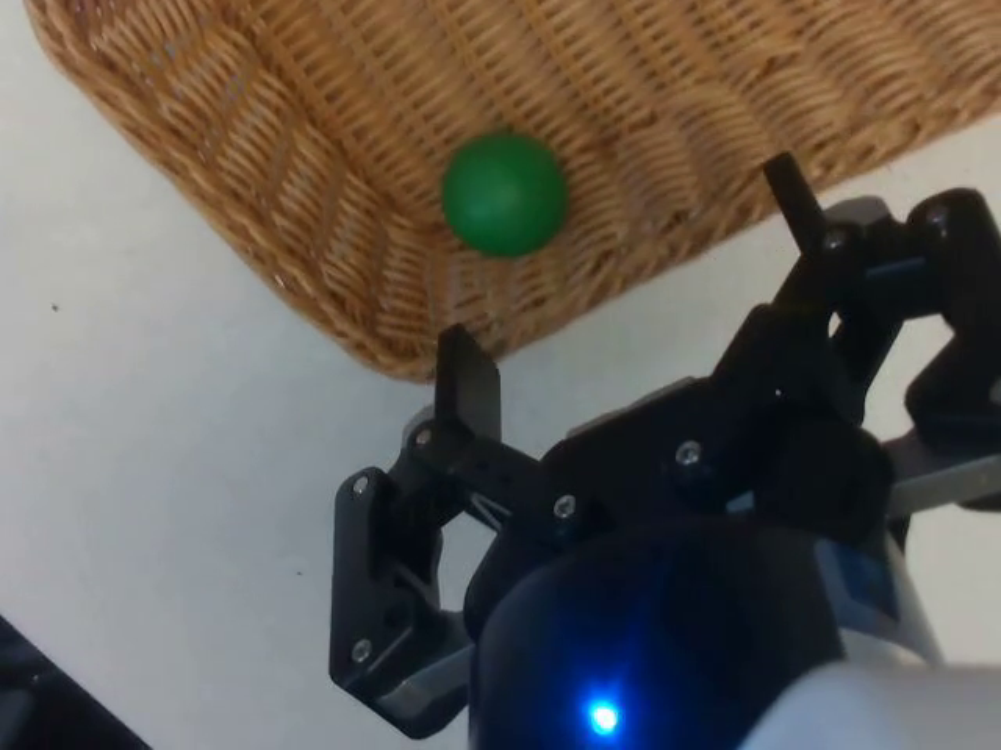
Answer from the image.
If every pixel's x were replaced by width minus x, which side would the basket at 307,121 land on, left or right?
=> right
Is more or less of the basket at 307,121 found on the photo's left half than on its right half?
=> more
